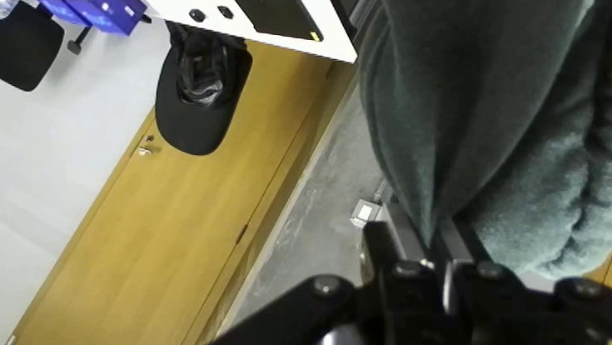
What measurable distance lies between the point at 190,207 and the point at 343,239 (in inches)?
45.69

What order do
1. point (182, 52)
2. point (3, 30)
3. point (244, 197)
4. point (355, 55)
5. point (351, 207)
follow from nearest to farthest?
1. point (355, 55)
2. point (351, 207)
3. point (182, 52)
4. point (244, 197)
5. point (3, 30)

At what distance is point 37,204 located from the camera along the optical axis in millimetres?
3434

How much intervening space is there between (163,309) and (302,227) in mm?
1021

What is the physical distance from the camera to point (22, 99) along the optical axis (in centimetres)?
389.8

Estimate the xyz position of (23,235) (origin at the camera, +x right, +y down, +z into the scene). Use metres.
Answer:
(-1.671, 0.372, 3.371)

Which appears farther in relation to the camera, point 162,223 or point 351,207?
point 162,223

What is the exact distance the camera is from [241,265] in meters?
2.675

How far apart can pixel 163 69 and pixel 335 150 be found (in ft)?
2.840

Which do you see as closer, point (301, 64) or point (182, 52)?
point (182, 52)

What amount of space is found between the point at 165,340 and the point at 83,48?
7.242 ft

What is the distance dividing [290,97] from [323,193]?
0.988 meters

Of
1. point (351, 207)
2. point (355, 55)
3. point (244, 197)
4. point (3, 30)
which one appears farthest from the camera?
point (3, 30)

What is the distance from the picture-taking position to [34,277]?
3208 millimetres

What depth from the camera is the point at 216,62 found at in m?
2.200

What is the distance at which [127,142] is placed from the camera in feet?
11.062

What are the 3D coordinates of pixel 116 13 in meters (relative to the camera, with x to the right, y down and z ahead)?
(-0.644, -0.538, 1.933)

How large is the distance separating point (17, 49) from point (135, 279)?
5.652 ft

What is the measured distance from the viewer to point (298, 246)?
2075mm

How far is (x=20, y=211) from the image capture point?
3464mm

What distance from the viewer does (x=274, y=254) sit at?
2099 millimetres

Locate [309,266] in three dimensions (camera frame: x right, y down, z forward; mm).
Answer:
(12, 333, 2023)

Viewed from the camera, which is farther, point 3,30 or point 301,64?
point 3,30
